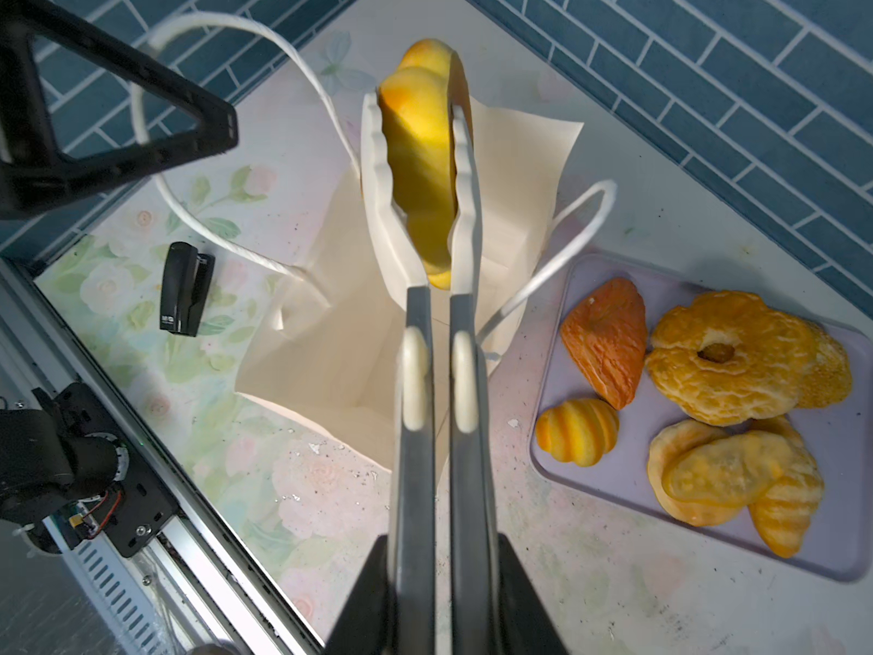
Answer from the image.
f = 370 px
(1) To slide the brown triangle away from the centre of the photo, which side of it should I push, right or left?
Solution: left
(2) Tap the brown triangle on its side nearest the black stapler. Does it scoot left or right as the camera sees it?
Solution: right
